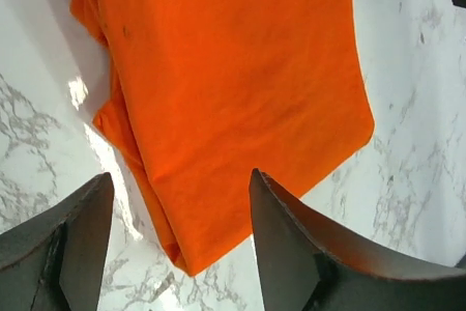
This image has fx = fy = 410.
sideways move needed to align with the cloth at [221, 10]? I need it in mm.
Estimate: 23 mm to the right.
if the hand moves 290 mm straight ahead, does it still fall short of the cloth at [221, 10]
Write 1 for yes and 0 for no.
0
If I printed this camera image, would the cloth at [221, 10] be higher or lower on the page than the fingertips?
The cloth at [221, 10] is higher in the camera image.
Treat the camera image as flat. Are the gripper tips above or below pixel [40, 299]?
The gripper tips appear above pixel [40, 299] in the camera image.
